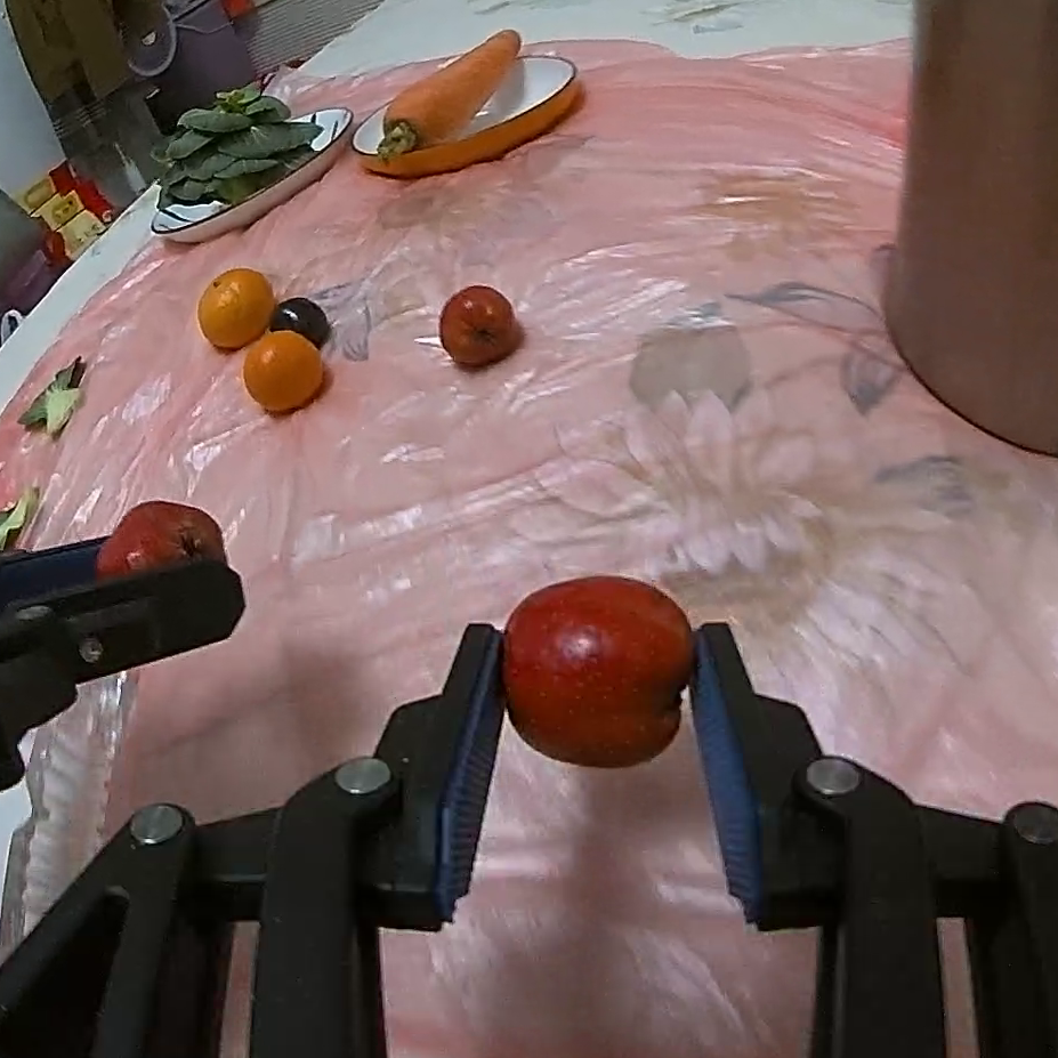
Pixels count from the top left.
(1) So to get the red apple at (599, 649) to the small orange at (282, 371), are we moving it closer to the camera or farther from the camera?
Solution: farther
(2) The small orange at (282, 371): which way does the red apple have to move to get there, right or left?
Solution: left
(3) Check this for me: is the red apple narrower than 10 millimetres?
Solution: no
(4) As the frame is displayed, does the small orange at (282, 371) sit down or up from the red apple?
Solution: up
